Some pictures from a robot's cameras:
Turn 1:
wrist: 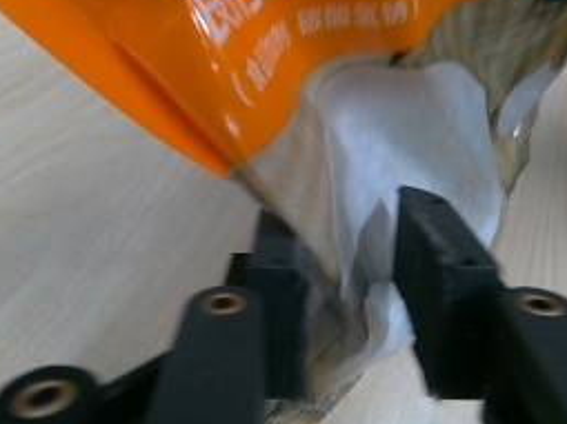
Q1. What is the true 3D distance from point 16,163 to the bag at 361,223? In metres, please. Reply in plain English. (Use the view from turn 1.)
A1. Around 0.126 metres, point to point.

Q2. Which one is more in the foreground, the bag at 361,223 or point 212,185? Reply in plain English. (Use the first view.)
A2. Going with the bag at 361,223.

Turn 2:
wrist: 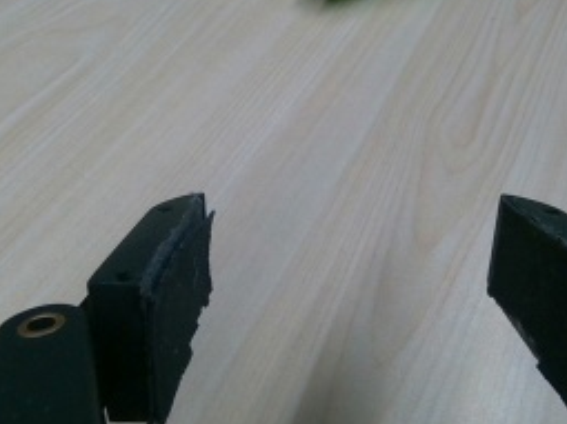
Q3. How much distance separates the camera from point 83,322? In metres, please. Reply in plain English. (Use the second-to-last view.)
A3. Roughly 0.139 metres.

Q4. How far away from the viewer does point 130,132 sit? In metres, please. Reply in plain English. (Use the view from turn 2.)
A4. About 0.187 metres from the camera.

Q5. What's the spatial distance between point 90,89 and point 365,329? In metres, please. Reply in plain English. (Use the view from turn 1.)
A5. Looks like 0.147 metres.

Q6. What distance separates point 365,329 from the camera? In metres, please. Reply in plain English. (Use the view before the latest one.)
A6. It's about 0.097 metres away.

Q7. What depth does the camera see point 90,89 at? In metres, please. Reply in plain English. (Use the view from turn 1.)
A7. 0.188 metres, roughly.

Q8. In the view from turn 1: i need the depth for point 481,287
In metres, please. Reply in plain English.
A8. About 0.073 metres.

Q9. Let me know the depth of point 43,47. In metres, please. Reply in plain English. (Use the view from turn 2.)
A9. Close to 0.211 metres.

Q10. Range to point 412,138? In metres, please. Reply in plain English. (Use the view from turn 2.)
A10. I'd estimate 0.190 metres.

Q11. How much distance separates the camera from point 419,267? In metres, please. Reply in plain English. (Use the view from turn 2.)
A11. Depth: 0.159 metres.

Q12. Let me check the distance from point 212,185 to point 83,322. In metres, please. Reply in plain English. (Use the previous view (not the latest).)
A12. About 0.063 metres, straight-line.

